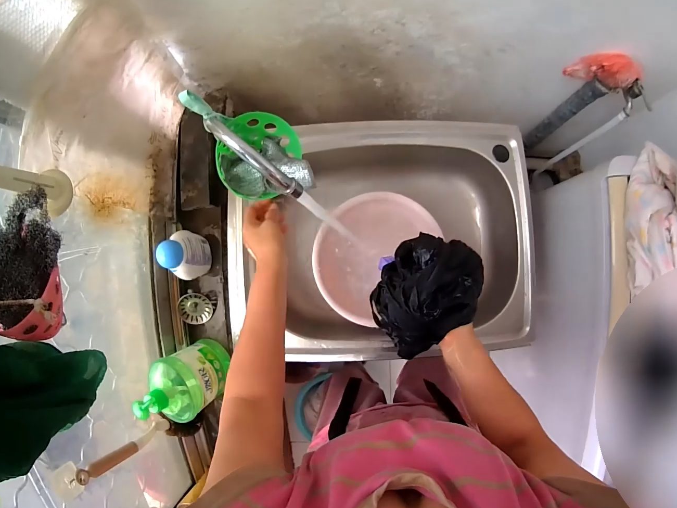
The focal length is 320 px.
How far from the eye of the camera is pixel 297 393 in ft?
3.810

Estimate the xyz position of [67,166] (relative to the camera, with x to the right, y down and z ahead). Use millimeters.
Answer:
(-389, -124, 324)

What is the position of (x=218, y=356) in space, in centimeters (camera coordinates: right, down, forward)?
(-23.9, 20.4, 58.3)

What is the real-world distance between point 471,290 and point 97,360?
516 millimetres

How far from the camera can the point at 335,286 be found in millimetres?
662

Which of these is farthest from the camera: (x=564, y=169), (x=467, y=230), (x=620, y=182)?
(x=564, y=169)

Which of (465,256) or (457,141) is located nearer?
(465,256)

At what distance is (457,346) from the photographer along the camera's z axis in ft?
1.454

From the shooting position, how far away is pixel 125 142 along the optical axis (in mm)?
441

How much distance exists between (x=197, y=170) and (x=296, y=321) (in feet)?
1.230

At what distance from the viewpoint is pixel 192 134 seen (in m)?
0.596

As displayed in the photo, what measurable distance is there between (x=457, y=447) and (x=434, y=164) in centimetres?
63.5

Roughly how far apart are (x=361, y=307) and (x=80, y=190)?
1.829 ft

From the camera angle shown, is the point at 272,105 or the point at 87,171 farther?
the point at 272,105

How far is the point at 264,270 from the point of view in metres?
0.453

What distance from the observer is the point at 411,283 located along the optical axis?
0.409m

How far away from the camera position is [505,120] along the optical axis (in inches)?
33.07

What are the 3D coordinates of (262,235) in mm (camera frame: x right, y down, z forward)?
(-115, -28, 479)

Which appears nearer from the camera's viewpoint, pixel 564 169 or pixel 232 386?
pixel 232 386

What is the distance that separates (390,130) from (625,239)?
515mm

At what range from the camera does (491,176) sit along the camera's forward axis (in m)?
0.662

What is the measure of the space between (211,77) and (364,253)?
20.34 inches

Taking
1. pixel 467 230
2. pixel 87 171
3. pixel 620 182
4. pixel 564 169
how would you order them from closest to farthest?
pixel 87 171, pixel 620 182, pixel 467 230, pixel 564 169
